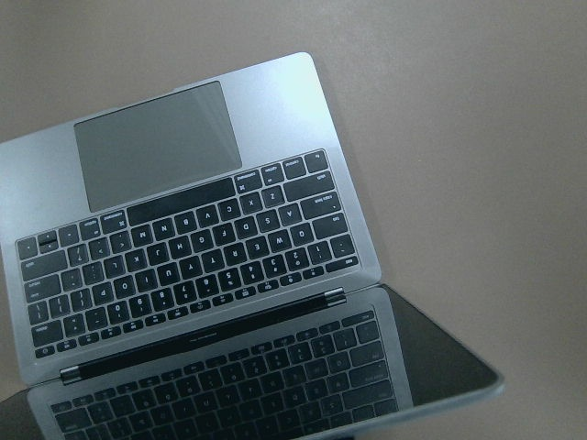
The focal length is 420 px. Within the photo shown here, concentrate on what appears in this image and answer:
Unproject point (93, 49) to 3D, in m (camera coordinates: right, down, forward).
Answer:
(-0.192, -0.161, 0.402)

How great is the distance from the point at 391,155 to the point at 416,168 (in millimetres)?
24

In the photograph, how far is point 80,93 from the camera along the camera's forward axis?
1.295 ft

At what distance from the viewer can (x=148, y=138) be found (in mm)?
372

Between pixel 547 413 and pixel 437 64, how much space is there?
29.6 cm

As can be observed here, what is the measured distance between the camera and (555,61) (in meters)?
0.367

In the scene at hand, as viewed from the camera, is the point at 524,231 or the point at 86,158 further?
the point at 86,158

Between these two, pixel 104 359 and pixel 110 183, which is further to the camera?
pixel 110 183

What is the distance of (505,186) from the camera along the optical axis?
35.1 cm

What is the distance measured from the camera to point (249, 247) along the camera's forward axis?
1.143ft

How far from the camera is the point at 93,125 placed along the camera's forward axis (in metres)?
0.379

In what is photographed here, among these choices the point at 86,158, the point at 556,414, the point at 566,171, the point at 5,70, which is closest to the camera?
the point at 556,414

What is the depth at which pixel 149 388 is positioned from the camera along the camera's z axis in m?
0.258

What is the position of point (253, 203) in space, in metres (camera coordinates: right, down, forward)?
(-0.034, -0.012, 0.354)

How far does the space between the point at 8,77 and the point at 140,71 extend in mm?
130

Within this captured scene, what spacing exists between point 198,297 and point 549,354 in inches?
10.95

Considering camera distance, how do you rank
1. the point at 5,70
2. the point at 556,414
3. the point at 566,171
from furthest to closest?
the point at 5,70 → the point at 566,171 → the point at 556,414

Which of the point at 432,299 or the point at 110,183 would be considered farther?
the point at 110,183

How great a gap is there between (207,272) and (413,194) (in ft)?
0.598

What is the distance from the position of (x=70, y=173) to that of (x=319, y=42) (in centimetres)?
25.1

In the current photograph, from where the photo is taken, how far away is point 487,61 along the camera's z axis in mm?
371

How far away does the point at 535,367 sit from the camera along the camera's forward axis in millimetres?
325

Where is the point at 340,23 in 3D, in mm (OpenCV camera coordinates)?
(42, -179, 389)
